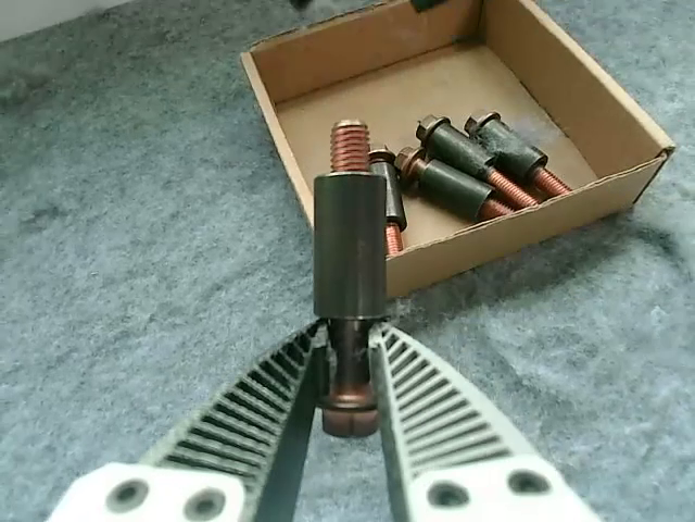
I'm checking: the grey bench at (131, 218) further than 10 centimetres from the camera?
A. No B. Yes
B. Yes

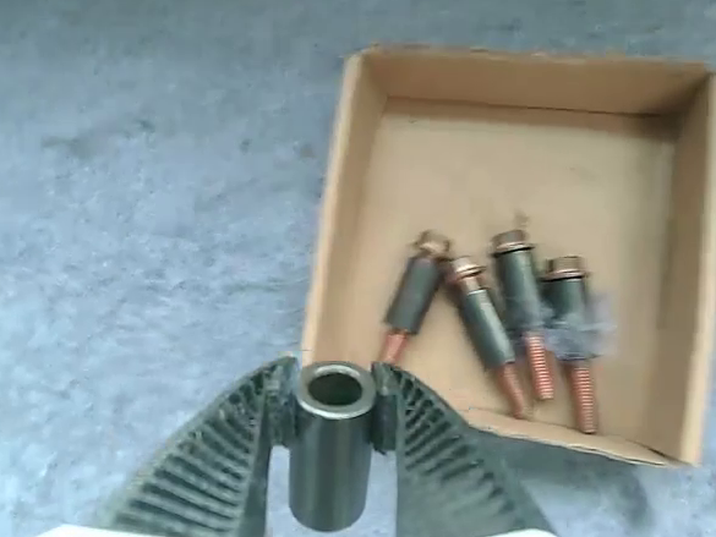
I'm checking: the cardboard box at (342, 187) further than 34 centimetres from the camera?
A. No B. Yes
A. No

